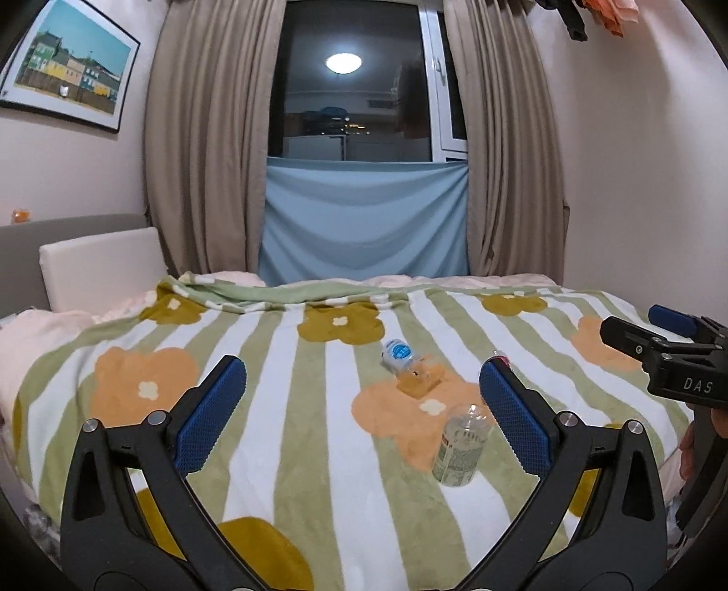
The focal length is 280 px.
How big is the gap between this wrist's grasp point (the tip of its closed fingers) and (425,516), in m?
0.274

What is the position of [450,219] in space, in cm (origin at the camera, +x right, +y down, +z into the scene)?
(45.6, -31.6, 141.2)

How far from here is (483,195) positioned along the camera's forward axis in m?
1.226

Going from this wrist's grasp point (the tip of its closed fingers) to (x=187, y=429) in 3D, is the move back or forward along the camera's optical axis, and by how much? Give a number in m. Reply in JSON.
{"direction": "back", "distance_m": 0.069}

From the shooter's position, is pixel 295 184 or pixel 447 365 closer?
pixel 447 365

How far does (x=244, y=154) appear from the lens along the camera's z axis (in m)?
1.036

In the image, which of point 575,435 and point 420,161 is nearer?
point 575,435

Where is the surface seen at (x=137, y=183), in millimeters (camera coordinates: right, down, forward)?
(-1054, -445, 930)

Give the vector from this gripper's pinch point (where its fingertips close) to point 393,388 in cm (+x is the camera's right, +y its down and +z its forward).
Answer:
(5.7, 17.7, 38.9)

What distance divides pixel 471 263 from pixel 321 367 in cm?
105.2

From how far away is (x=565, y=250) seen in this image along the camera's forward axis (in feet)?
4.075

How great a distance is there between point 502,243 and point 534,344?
80.8 centimetres

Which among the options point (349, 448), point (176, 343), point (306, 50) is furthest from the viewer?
point (306, 50)

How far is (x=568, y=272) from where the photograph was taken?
1.222 m

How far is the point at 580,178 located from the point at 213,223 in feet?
5.712

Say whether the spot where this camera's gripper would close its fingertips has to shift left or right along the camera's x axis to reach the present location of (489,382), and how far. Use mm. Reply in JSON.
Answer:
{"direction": "right", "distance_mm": 53}

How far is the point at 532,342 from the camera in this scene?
0.618 m

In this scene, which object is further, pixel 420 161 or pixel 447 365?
pixel 420 161

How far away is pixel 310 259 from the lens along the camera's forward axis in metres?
1.353

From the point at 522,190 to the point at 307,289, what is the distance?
117.0cm

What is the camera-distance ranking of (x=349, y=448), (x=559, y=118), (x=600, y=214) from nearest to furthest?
(x=349, y=448)
(x=600, y=214)
(x=559, y=118)

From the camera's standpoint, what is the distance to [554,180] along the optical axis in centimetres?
119.6

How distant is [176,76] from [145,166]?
1.548ft

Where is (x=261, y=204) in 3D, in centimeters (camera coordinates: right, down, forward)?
(-45.2, -33.3, 115.6)

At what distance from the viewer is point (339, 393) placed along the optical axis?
50.1 centimetres

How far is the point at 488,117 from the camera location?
3.624 ft

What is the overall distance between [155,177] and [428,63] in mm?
1516
